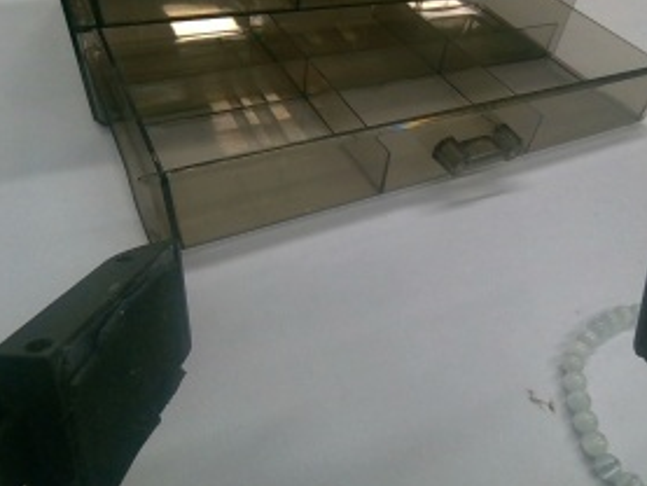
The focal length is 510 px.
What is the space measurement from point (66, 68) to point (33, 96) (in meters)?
0.026

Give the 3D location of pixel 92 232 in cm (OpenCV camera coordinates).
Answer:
(-7.1, -0.3, 16.1)

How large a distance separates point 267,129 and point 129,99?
5.8cm

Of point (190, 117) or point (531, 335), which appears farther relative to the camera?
point (190, 117)

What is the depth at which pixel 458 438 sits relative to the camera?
0.119 meters

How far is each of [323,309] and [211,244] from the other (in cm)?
4.2

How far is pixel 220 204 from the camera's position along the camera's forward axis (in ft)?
0.497

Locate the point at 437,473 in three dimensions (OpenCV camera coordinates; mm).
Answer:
(26, 52, 112)

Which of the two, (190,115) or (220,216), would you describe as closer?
(220,216)

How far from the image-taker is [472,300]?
150 mm

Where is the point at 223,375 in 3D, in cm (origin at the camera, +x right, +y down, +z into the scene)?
(-2.5, 3.3, 12.8)

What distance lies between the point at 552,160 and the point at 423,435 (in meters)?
0.140

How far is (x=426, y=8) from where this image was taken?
226mm

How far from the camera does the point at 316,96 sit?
0.223 metres

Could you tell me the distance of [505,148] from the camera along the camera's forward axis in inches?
7.25

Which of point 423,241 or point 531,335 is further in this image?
point 423,241

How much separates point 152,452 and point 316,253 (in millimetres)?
73

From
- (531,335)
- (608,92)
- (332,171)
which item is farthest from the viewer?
(608,92)

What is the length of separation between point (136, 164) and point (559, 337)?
0.456 feet

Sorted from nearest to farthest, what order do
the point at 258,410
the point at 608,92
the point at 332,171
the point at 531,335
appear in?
the point at 258,410, the point at 531,335, the point at 332,171, the point at 608,92

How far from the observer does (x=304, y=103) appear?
0.722ft

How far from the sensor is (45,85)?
0.725ft

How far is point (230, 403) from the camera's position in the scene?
123 millimetres
